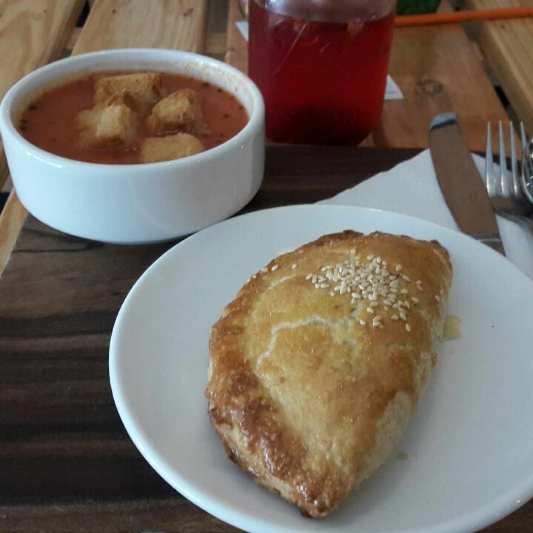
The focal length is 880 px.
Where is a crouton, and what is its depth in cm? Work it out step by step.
Position in the image: (133, 86)
Opposite edges: (94, 87), (162, 87)
Apparent span = 162 - 94 = 68 px
Real span ≈ 3.4 cm
Distance from the camera = focal length * real span / apparent span = 880 * 3.4 / 68 = 44.0 cm
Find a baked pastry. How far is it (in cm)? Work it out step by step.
Position in the image: (327, 361)
Opposite edges: (257, 480), (402, 237)
Apparent span = sqrt((402 - 257)^2 + (480 - 237)^2) = 283 px
Real span ≈ 11.1 cm
Distance from the camera = focal length * real span / apparent span = 880 * 11.1 / 283 = 34.5 cm
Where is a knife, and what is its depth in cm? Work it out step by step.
Position in the image: (462, 182)
Opposite edges: (435, 117), (502, 255)
Apparent span = sqrt((502 - 435)^2 + (255 - 117)^2) = 153 px
Real span ≈ 8.1 cm
Distance from the camera = focal length * real span / apparent span = 880 * 8.1 / 153 = 46.6 cm
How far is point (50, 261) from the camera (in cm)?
42.7
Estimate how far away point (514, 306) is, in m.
0.385
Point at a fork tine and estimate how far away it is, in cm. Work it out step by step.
Position in the image: (514, 165)
Opposite edges: (510, 121), (517, 198)
Apparent span = sqrt((517 - 510)^2 + (198 - 121)^2) = 77 px
Real span ≈ 4.1 cm
Distance from the camera = focal length * real span / apparent span = 880 * 4.1 / 77 = 46.9 cm
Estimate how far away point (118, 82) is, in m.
0.444
